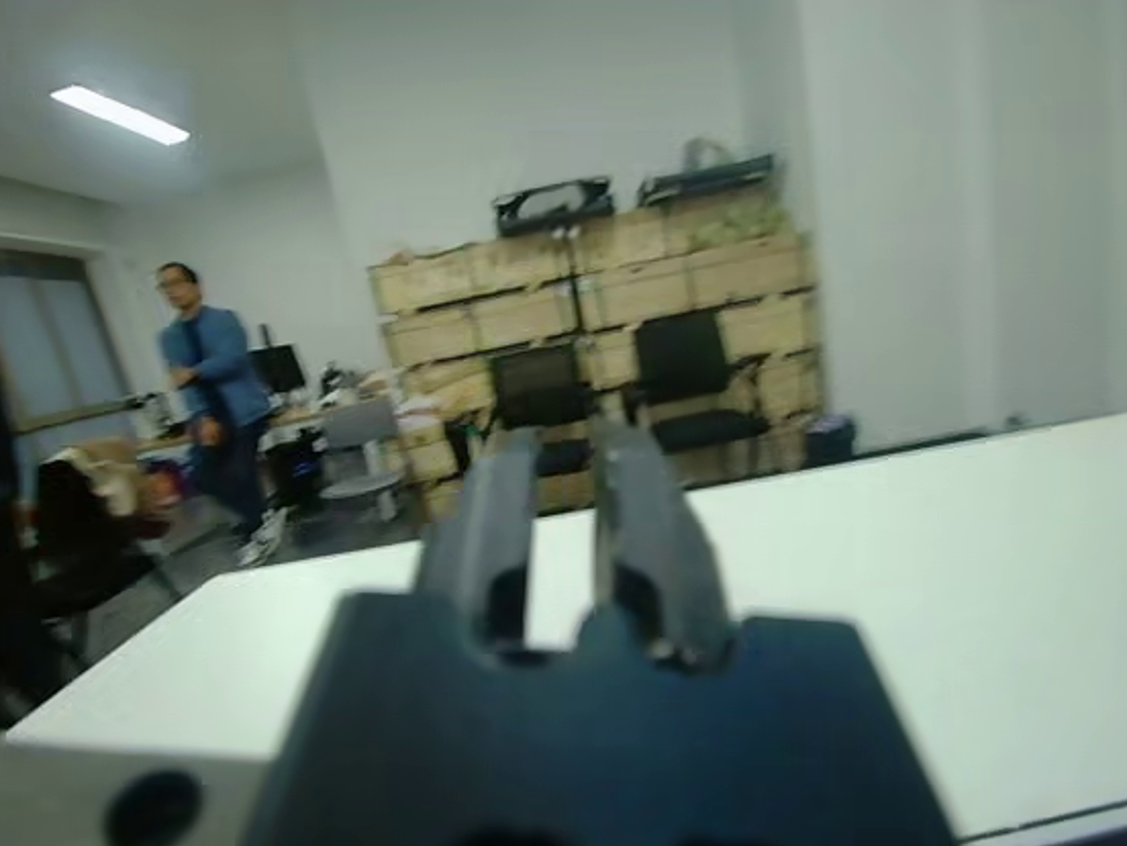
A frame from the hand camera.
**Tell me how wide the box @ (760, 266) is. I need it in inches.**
10 inches

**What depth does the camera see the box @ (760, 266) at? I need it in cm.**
293 centimetres

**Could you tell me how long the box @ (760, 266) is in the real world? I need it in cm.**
55 centimetres

